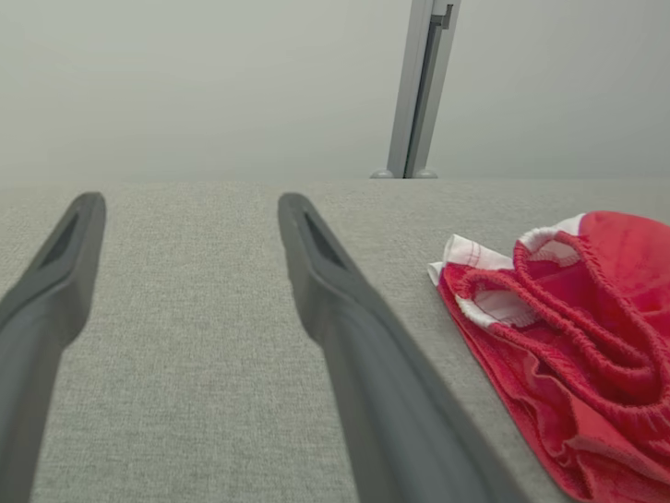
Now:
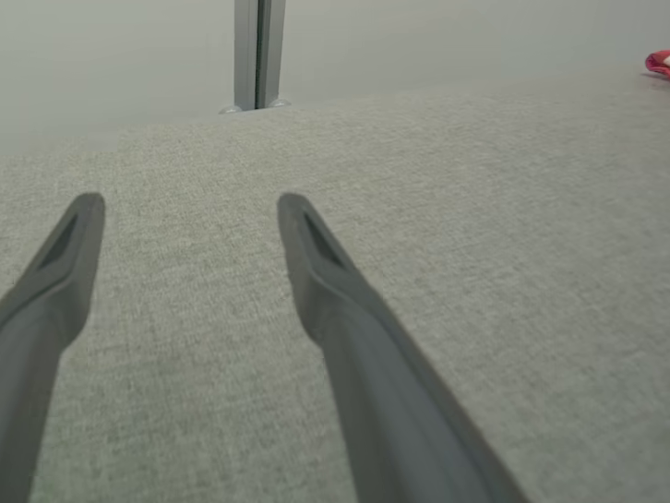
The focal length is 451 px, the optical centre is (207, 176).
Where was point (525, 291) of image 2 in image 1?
hidden
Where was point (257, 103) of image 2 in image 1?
[406, 172]
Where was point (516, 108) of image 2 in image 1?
[608, 203]
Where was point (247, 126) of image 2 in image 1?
[407, 190]
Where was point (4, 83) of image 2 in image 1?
[219, 135]
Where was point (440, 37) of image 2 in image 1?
[583, 135]
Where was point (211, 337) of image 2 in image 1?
[390, 283]
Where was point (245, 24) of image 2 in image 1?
[405, 110]
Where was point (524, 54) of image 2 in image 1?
out of view
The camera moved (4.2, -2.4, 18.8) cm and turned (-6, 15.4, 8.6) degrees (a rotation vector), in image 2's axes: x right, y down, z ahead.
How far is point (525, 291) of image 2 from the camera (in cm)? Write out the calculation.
Match in image 1: hidden, so can't triangulate
Depth ≈ 14.7 cm
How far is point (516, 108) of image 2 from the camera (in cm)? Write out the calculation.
Match in image 1: (608, 203)
Lens distortion: too large to triangulate
Depth ≈ 27.6 cm
